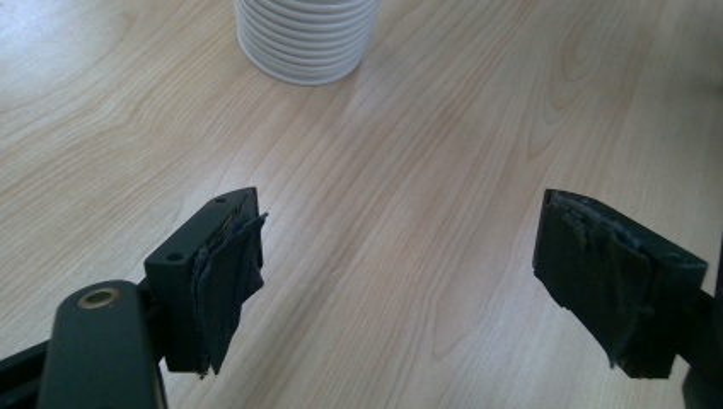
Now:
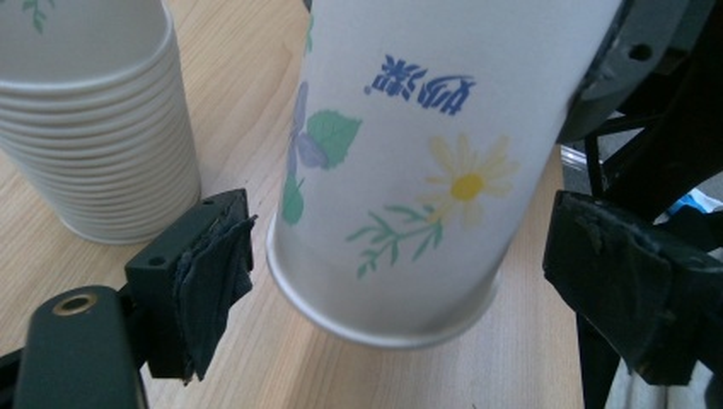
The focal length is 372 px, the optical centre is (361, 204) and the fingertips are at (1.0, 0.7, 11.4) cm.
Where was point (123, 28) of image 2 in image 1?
out of view
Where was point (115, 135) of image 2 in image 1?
out of view
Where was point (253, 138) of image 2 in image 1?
[416, 18]
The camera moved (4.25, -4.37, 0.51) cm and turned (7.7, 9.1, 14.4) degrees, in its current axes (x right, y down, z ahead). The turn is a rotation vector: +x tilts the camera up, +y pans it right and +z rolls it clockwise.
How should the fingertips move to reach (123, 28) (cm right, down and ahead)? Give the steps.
In image 1: out of view, so can't triangulate
Depth ~ 11.4 cm
Right of the camera ~ -7.4 cm
Down from the camera ~ -5.5 cm
From the fingertips = (right, down, depth) - fingertips = (-7.4, -5.5, 11.4) - (1.0, 0.7, 11.4) = (-8.4, -6.2, 0.0) cm
Would closing now pinch that exact spot? no
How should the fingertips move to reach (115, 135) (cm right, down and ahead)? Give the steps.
In image 1: out of view, so can't triangulate
Depth ~ 13.5 cm
Right of the camera ~ -9.1 cm
Down from the camera ~ -2.6 cm
From the fingertips = (right, down, depth) - fingertips = (-9.1, -2.6, 13.5) - (1.0, 0.7, 11.4) = (-10.1, -3.3, 2.1) cm
Would closing now pinch that exact spot? no
